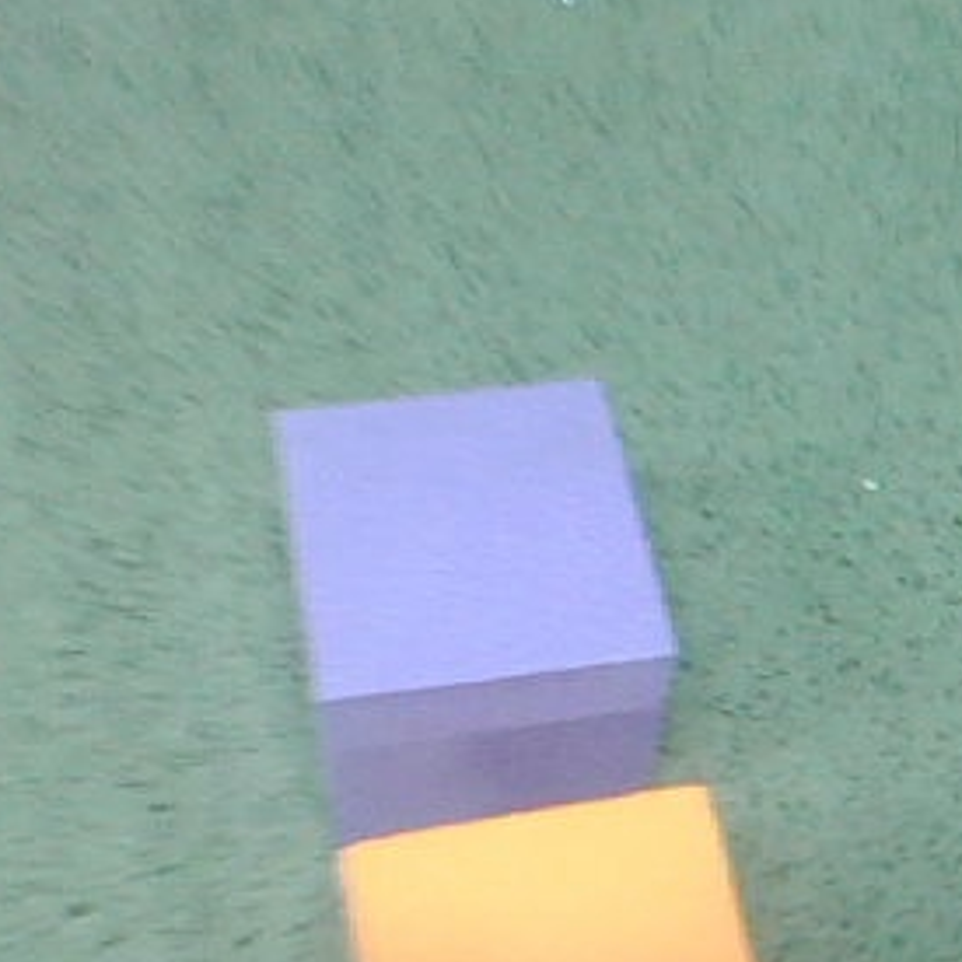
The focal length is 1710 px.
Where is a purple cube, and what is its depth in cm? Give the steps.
Position in the image: (484, 606)
Endpoints: (304, 628), (652, 566)
Apparent size = √((652 − 304)² + (628 − 566)²) = 353 px
True size ≈ 6.0 cm
Depth = focal length × true size ÷ apparent size = 1710 × 6.0 ÷ 353 = 29.1 cm
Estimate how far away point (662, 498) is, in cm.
37.5
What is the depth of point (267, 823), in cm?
32.9
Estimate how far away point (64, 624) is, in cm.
35.2
